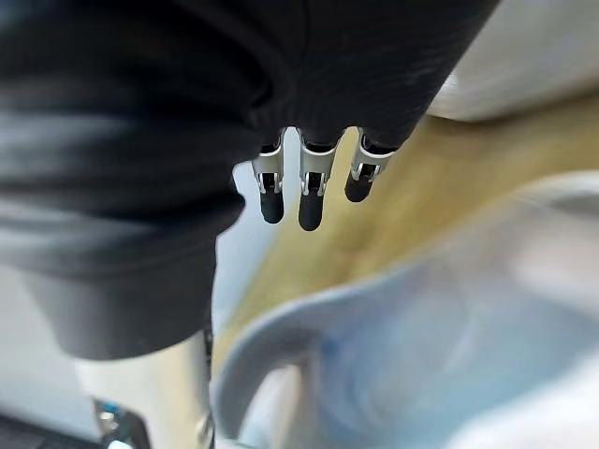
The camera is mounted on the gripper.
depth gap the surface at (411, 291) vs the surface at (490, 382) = 3 centimetres
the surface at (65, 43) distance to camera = 3 centimetres
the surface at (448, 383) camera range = 11 centimetres
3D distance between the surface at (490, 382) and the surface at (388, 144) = 9 centimetres
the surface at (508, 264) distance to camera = 10 centimetres
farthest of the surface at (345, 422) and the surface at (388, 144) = the surface at (345, 422)
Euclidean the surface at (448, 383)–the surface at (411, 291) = 4 centimetres
